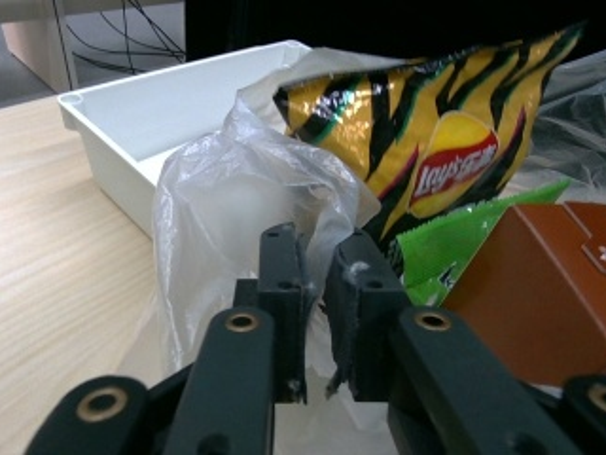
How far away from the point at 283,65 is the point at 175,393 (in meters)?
0.49

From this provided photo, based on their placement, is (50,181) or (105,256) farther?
(50,181)

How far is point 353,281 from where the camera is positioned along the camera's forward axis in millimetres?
84

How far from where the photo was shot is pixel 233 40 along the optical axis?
3.584 ft

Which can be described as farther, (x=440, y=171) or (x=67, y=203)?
(x=67, y=203)

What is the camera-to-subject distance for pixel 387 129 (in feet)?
0.56

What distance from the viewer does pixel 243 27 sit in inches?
41.64

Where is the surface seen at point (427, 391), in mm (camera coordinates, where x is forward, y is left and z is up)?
(61, -18, -24)

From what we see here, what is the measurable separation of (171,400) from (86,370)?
22.4cm

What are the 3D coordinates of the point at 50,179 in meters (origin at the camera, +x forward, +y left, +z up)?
(0.362, 0.232, 0.044)

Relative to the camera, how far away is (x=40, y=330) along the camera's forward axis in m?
0.26

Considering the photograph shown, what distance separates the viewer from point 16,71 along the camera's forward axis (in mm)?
1691

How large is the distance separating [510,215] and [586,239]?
21 millimetres

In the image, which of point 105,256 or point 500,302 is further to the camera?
point 105,256

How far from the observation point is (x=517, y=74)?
20.6 centimetres

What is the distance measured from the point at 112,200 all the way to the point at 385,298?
13.24 inches

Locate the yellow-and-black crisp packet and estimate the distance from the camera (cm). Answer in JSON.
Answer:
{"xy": [434, 122], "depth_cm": 18.3}

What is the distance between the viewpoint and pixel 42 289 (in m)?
0.28
